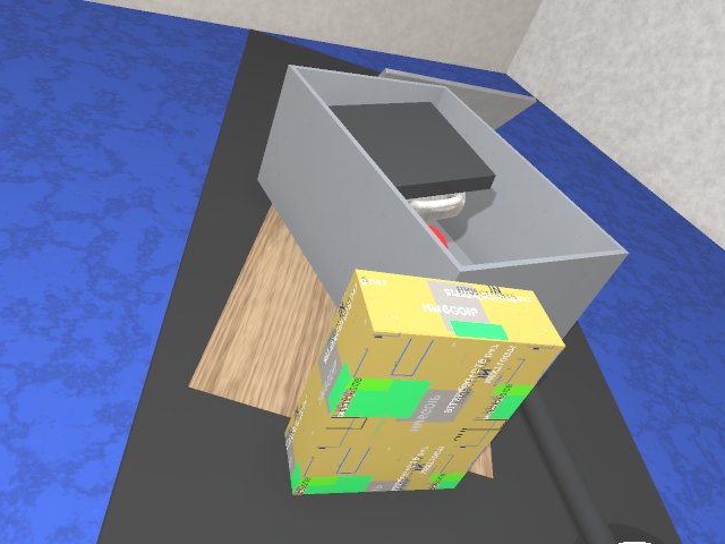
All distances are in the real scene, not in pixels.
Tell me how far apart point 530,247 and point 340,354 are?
42.0 centimetres

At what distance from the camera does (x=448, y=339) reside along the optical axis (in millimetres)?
395

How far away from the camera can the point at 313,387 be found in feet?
1.548

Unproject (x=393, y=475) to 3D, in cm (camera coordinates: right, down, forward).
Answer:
(2.7, 17.3, 50.4)

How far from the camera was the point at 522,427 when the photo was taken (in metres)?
0.637

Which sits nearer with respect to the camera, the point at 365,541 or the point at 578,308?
the point at 365,541

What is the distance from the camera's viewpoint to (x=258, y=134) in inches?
36.68

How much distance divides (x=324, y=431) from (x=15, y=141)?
2.054m

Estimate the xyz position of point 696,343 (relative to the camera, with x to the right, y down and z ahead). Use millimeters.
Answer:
(1469, 316, 2561)

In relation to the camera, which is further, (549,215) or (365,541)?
(549,215)

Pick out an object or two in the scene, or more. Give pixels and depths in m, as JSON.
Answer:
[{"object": "box", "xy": [416, 149], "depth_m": 0.723}]

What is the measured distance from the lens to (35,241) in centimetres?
173.3

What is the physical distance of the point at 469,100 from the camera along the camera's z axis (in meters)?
0.967

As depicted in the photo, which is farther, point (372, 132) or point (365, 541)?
point (372, 132)

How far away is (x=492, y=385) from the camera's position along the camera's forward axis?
0.444 metres

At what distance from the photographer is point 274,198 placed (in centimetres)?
79.2

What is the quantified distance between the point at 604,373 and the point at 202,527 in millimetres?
2008

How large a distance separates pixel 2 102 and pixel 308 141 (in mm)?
1984
